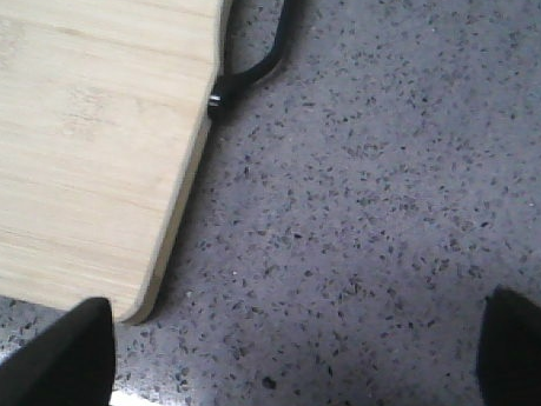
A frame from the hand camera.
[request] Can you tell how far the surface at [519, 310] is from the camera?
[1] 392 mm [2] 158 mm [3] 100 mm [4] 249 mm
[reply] 3
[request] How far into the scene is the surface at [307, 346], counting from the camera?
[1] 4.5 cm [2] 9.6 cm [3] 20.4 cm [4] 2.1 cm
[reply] 3
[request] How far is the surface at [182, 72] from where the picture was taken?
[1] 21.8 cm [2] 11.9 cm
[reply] 1
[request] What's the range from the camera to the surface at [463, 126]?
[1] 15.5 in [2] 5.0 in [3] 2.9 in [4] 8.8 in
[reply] 4
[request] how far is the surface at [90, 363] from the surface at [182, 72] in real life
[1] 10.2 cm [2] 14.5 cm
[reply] 2
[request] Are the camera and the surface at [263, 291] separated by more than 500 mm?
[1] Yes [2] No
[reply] 2
